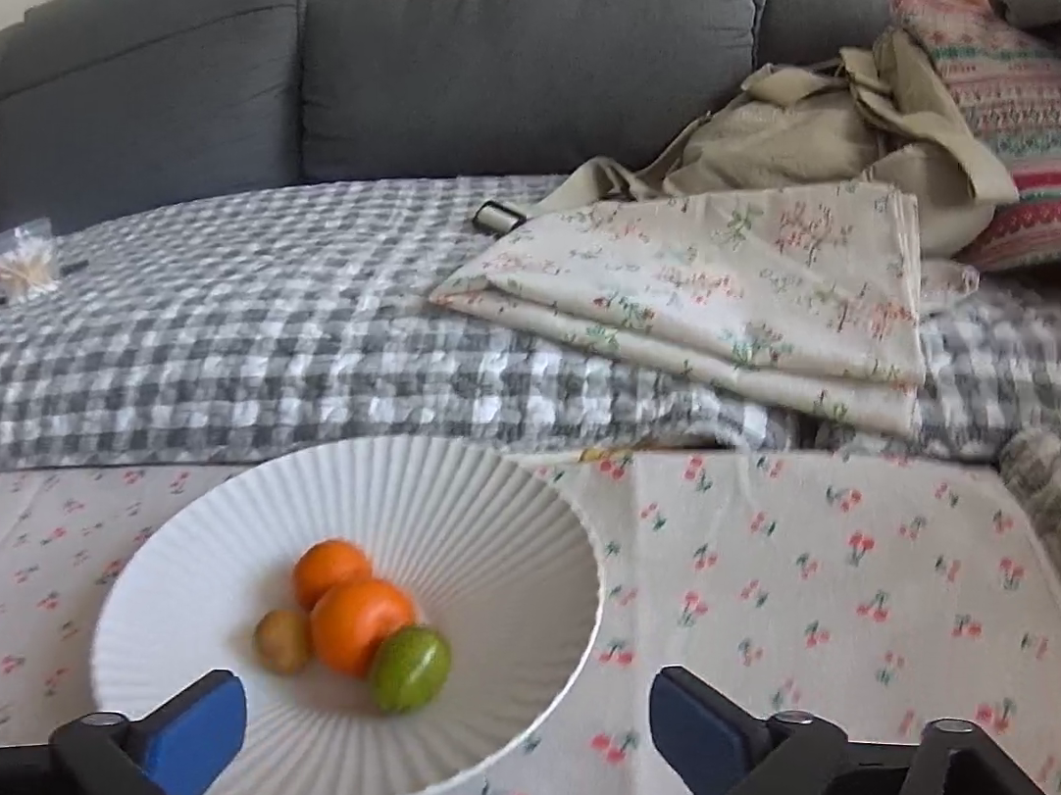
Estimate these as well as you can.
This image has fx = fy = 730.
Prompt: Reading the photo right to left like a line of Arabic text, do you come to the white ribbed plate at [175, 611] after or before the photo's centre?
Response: After.

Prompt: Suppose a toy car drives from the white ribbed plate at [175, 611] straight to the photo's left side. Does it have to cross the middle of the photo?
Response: No.

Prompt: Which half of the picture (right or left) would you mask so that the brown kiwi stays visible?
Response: Right.

